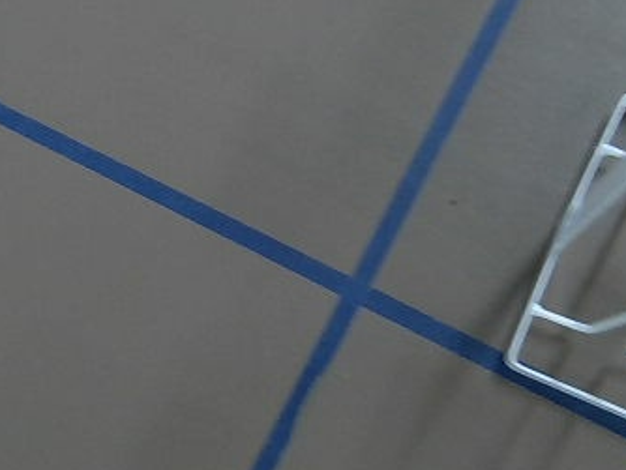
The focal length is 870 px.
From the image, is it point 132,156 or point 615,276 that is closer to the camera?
point 615,276

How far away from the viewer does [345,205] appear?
40.8cm

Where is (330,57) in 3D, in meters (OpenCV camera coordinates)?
(0.008, -0.085, 0.423)

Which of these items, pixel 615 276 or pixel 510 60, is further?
pixel 510 60

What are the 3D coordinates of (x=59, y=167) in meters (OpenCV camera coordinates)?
(-0.125, -0.034, 0.421)

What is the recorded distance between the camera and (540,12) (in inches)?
16.55

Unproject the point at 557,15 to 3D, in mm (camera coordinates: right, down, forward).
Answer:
(112, -101, 420)

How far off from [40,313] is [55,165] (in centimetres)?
7.4

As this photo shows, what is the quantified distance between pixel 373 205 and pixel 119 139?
0.128 meters

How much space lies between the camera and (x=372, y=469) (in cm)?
38.3

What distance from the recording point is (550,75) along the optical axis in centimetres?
41.4

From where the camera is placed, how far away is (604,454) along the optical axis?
37.8 cm

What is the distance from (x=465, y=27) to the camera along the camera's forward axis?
421mm

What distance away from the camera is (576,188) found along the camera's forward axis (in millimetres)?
401

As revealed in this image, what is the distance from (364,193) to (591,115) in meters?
0.107

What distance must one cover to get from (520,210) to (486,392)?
8.3 centimetres

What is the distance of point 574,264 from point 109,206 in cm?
21.6

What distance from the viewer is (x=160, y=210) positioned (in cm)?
41.3

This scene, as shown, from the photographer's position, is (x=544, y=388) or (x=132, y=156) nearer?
(x=544, y=388)

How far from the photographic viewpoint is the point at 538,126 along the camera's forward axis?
409mm
